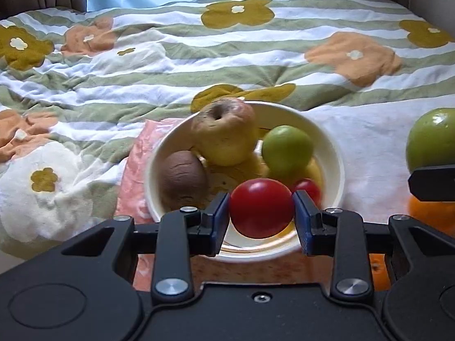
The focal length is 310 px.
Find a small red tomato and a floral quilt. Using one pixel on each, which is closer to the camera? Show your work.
Small red tomato: pixel (260, 206), depth ≈ 13.8 cm
Floral quilt: pixel (48, 97), depth ≈ 76.6 cm
Depths: 13.8 < 76.6
Closer: small red tomato
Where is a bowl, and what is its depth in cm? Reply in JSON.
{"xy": [329, 159], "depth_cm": 31.1}
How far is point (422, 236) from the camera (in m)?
0.08
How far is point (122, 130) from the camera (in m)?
0.67
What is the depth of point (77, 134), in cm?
66.6
